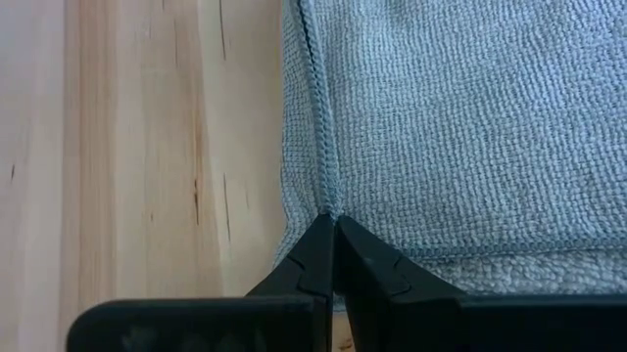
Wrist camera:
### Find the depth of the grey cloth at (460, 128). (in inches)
4.3 in.

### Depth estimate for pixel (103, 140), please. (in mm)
143 mm.

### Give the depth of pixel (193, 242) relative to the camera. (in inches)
4.9 in.

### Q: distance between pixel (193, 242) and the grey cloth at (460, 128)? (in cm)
10.6 cm.

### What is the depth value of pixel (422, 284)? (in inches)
2.5 in.

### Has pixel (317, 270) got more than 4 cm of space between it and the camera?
Yes.

